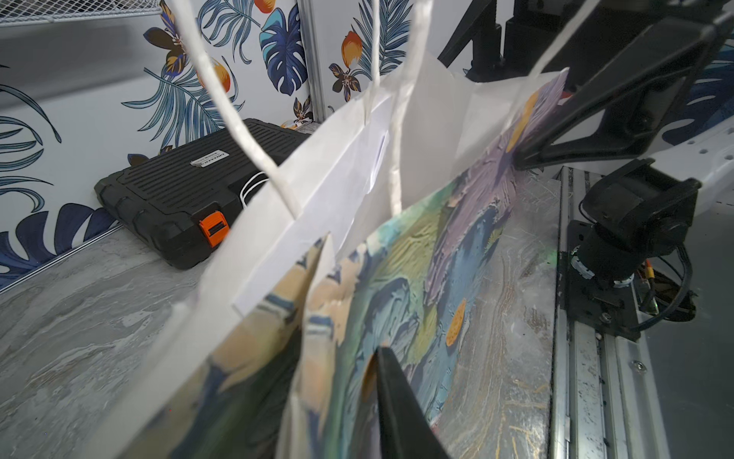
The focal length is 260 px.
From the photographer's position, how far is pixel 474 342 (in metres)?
0.31

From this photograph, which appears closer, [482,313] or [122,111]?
[482,313]

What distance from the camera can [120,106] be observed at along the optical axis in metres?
0.48

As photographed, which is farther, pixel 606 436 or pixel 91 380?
pixel 91 380

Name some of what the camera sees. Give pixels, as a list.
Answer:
- painted panel (416, 258)

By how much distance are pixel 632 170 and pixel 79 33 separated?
2.684 feet

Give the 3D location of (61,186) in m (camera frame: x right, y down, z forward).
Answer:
(-0.516, -0.048, 0.441)

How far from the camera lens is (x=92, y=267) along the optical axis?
0.42 m

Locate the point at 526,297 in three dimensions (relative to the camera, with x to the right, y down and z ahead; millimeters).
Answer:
(229, 105, 357)

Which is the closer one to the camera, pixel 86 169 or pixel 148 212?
pixel 148 212

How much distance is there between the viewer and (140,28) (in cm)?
46.7

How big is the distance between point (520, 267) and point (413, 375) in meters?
0.34

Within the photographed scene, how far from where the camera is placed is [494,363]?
0.30m

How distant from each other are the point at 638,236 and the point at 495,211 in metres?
0.27

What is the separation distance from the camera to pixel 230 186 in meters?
0.45

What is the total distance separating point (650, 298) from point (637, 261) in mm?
59

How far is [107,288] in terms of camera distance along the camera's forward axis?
0.39 meters

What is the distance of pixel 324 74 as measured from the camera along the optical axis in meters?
0.83
